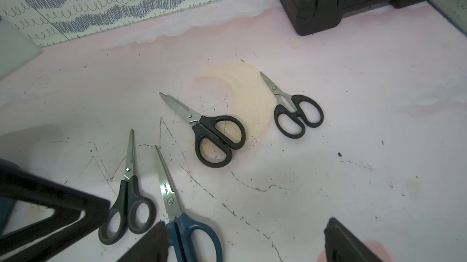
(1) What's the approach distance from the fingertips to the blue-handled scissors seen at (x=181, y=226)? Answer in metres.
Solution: 0.061 m.
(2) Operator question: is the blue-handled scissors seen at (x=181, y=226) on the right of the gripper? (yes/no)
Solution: No.
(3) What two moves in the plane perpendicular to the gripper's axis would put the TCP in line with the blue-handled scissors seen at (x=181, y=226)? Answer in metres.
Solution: 0.068 m to the left, 0.082 m down.
